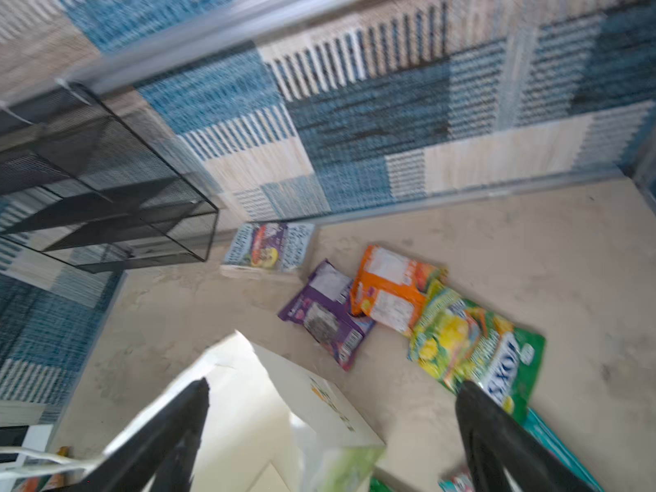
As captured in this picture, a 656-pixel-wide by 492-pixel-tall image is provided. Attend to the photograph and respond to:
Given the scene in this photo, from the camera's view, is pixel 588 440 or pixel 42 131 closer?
pixel 588 440

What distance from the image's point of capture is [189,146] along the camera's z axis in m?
0.529

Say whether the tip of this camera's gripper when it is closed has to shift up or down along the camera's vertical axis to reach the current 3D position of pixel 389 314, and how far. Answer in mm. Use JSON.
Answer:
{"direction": "down", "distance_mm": 54}

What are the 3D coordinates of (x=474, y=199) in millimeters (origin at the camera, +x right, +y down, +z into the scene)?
(287, -86, 535)

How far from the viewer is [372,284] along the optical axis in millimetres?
471

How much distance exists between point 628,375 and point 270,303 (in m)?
0.544

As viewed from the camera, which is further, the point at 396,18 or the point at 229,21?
the point at 396,18

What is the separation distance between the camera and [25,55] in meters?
0.399

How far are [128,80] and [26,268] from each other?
54.5 centimetres

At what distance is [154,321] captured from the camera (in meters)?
0.642

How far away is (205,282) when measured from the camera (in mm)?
650

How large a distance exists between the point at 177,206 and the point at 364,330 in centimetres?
46.0

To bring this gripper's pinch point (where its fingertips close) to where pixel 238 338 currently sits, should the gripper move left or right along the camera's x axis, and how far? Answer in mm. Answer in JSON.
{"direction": "left", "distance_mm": 78}

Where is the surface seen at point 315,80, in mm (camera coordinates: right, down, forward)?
(-18, -233, 412)

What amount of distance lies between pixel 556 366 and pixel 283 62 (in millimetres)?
546

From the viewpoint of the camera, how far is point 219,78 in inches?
16.50

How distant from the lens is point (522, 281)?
0.435 meters

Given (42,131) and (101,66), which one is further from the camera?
(42,131)

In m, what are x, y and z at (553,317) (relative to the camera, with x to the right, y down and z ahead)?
(0.329, 0.098, 0.399)

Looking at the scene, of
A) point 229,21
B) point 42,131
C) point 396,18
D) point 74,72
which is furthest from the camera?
point 42,131

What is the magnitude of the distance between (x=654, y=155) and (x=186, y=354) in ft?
2.951

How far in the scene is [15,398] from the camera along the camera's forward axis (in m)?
0.592

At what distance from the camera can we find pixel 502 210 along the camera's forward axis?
50.4 centimetres

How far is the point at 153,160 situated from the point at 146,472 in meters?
0.619

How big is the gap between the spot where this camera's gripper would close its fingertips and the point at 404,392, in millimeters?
373

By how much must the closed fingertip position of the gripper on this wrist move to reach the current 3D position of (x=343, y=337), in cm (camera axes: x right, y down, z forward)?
(2.6, 9.1, 36.1)

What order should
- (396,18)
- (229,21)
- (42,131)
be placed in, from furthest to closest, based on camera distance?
(42,131)
(396,18)
(229,21)
